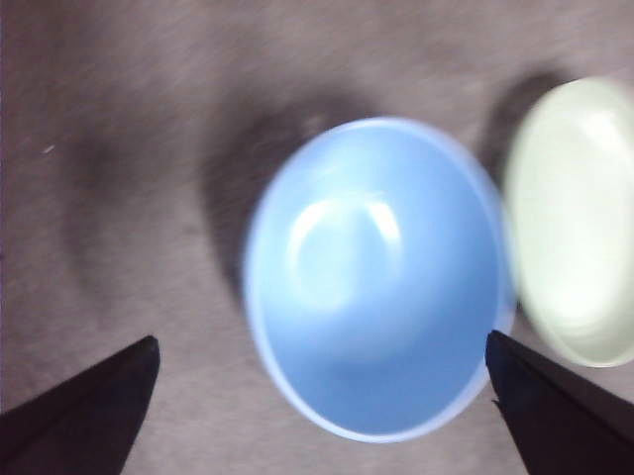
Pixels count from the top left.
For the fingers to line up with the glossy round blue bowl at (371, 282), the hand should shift 1.0 inches to the right.
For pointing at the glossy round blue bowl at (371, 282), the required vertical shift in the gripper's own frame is down.
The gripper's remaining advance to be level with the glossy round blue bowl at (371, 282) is 4.5 inches.
